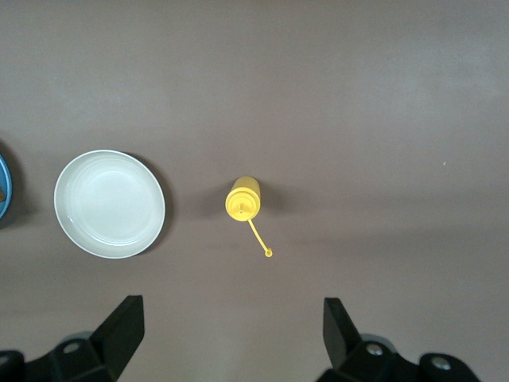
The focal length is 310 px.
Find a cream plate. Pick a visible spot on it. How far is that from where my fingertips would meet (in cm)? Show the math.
Where the fingertips would meet: pixel (236, 304), depth ≈ 16.4 cm
Cream plate: pixel (108, 195), depth ≈ 55.8 cm
Ahead = object depth - fingertip depth = 55.8 - 16.4 = 39.4 cm
Right of the fingertips ≈ -25.8 cm
Down from the fingertips ≈ -5.4 cm
Total distance = sqrt(ahead^2 + right^2 + down^2) = sqrt(39.4^2 + (-25.8)^2 + (-5.4)^2) = 47.4 cm
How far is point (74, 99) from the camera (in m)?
0.533
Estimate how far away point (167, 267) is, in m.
0.588
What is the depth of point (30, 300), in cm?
60.7
